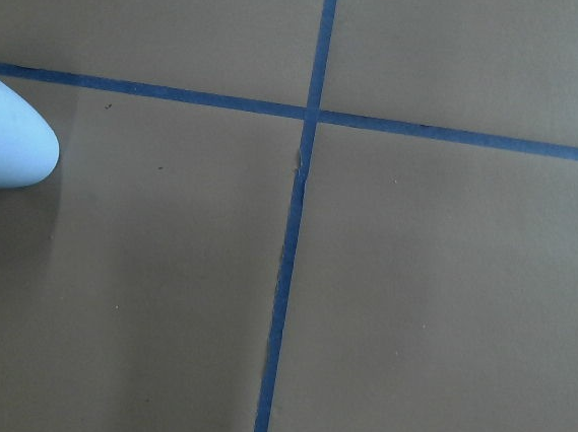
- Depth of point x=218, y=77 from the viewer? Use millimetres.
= 377
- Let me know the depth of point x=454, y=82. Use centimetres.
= 37.3
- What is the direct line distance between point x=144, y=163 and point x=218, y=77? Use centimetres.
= 9.1
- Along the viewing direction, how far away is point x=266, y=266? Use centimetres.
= 36.6
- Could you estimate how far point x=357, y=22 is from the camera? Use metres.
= 0.378
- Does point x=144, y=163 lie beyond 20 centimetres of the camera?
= Yes.
